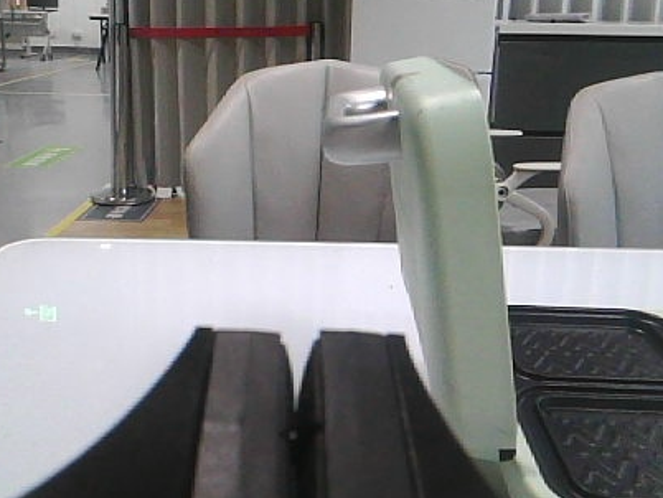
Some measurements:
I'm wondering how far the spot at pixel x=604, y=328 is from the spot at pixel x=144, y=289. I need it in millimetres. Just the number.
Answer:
423
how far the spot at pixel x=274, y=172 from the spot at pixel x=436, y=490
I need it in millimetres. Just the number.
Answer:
1440
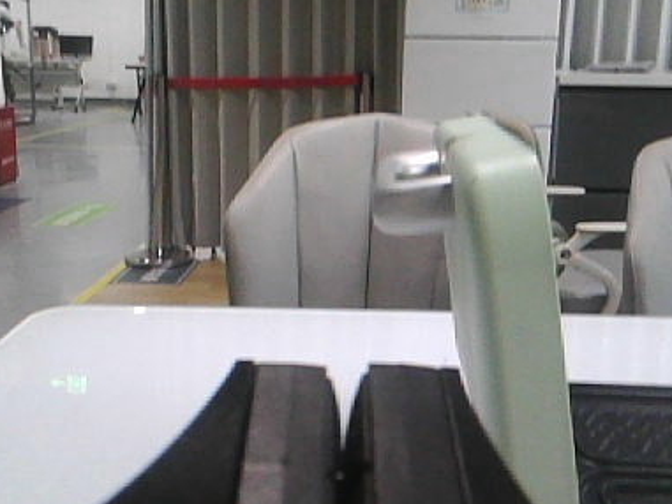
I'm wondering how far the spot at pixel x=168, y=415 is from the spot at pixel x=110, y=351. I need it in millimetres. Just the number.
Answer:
159
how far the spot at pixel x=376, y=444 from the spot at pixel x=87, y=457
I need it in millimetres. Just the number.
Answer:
564
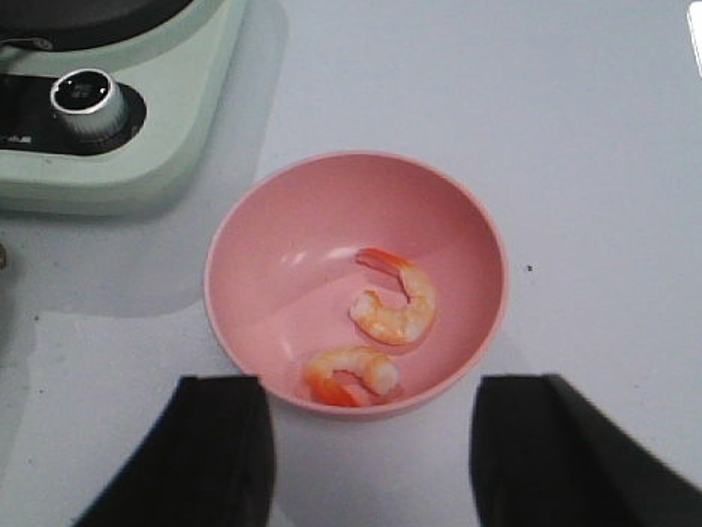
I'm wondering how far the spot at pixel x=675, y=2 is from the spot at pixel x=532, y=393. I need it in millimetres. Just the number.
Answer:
476
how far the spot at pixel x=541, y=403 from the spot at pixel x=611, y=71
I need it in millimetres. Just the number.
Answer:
408
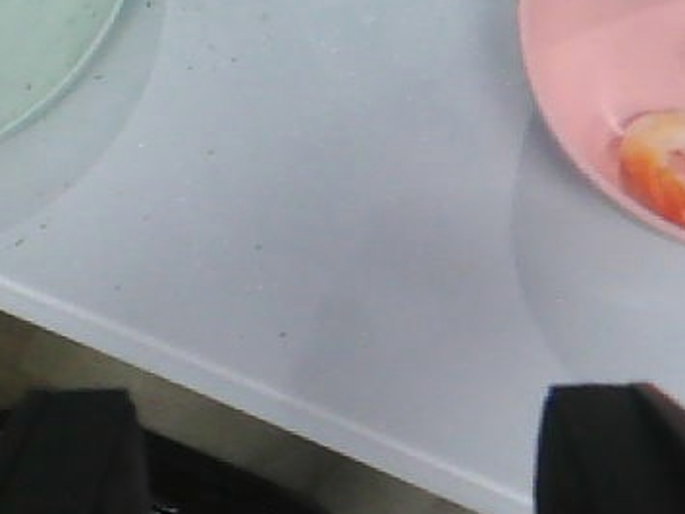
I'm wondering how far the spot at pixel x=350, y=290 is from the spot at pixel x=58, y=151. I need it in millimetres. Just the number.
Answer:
111
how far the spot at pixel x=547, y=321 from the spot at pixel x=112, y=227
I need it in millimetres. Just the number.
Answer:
145
